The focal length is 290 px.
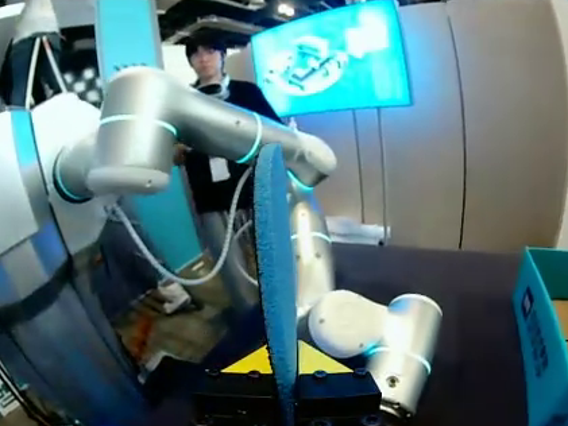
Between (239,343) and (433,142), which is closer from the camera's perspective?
(239,343)

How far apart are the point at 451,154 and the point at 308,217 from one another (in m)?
1.448

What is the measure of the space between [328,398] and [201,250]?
2985 mm

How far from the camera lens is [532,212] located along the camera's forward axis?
116.9cm

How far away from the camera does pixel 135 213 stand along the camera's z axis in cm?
217.8

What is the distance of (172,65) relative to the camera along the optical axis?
113.63 inches

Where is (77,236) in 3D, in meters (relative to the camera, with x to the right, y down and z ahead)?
(-0.438, 0.039, 0.486)

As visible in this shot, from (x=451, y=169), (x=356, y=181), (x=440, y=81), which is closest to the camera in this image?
(x=440, y=81)

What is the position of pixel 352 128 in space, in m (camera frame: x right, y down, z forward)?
(0.490, -0.614, 1.946)

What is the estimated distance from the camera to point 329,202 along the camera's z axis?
2.321 metres

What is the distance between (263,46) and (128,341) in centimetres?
227.9

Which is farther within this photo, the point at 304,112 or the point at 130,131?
the point at 304,112

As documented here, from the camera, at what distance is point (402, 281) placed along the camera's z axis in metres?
0.680

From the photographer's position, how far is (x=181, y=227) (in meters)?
2.636

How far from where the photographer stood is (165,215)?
8.071 feet

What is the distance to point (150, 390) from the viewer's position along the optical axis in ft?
2.916

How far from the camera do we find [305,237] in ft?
1.767

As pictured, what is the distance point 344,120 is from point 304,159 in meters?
1.529

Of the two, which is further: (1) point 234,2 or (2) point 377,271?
(1) point 234,2

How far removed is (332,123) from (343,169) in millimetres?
364

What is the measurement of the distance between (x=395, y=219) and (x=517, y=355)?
1.671 metres

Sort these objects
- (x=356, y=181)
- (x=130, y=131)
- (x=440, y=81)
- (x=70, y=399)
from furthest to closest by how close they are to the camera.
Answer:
(x=356, y=181), (x=440, y=81), (x=70, y=399), (x=130, y=131)

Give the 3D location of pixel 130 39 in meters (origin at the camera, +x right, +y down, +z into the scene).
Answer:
(-1.358, -1.580, 1.915)
